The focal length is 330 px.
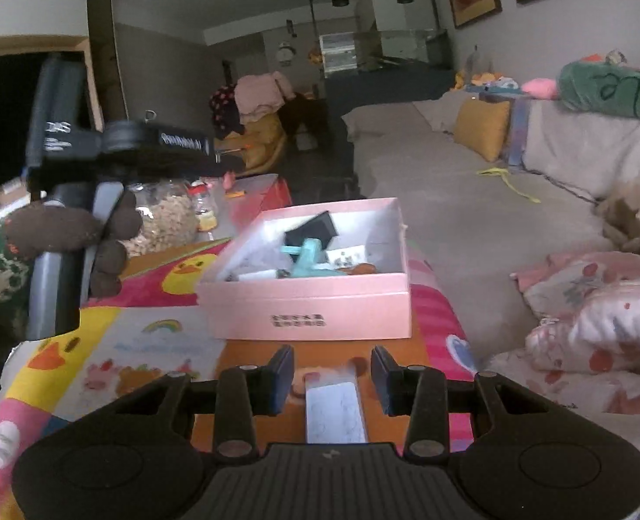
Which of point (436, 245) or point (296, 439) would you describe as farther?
point (436, 245)

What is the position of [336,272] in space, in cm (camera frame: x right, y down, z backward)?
(1.8, 1.3, -35.6)

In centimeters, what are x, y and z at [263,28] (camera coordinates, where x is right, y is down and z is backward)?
(-91.9, -367.8, -417.8)

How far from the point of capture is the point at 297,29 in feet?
14.16

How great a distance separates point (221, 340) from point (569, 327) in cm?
34.7

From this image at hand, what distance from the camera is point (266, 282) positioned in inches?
11.01

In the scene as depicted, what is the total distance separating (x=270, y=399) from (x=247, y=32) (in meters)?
5.61

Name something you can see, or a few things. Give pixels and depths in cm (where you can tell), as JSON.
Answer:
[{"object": "pale remote", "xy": [335, 410], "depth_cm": 21.6}, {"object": "black case", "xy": [313, 230], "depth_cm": 43.1}, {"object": "cartoon duck mat", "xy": [107, 352], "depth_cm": 32.7}, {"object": "glass jar", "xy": [168, 216]}]

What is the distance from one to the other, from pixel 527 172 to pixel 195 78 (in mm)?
4475

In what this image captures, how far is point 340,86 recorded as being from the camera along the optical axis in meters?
2.07

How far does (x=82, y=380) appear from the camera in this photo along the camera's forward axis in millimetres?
286

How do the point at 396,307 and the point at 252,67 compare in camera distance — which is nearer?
the point at 396,307

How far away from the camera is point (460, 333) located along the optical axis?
29.7cm

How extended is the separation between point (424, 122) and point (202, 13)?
3.88 m

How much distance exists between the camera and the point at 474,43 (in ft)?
5.23

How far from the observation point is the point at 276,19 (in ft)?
13.48

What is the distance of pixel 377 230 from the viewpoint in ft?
1.45

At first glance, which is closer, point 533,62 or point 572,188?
point 572,188
